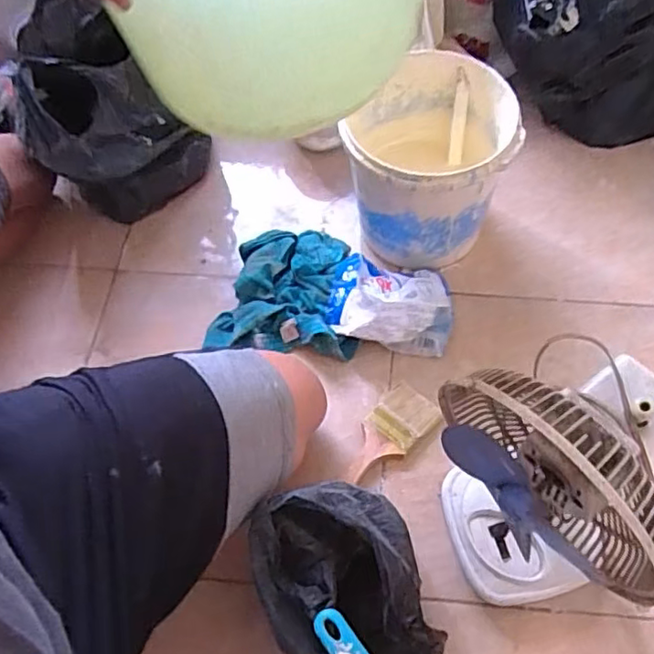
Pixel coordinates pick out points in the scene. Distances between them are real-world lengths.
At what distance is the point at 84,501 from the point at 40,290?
0.508 m

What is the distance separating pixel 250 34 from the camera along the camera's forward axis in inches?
17.58

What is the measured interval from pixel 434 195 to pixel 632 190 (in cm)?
38.7

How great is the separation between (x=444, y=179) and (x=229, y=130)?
0.823ft

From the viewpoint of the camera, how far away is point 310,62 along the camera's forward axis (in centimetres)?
48.8

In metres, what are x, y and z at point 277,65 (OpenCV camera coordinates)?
(-0.036, -0.197, 0.484)

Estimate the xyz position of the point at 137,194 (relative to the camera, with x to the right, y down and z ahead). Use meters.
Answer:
(-0.269, -0.188, 0.924)

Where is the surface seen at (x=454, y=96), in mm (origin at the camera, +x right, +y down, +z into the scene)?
(169, -302, 818)

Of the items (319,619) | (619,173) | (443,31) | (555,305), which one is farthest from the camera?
(443,31)

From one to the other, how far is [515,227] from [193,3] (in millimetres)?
594

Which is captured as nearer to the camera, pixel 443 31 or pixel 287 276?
pixel 287 276

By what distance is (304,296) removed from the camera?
2.714 feet

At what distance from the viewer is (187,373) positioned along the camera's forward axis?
0.575m

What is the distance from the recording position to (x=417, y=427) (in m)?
0.734

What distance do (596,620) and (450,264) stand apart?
487 millimetres

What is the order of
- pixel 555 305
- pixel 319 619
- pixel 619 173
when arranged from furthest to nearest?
1. pixel 619 173
2. pixel 555 305
3. pixel 319 619

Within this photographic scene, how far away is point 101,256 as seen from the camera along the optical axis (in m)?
0.912

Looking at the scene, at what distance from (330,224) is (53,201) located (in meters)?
0.422

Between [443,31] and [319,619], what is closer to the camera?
[319,619]

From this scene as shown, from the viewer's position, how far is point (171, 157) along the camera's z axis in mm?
912

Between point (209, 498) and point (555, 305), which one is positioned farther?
point (555, 305)

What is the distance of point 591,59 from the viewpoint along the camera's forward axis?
2.785ft

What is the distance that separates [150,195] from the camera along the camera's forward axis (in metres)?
0.932
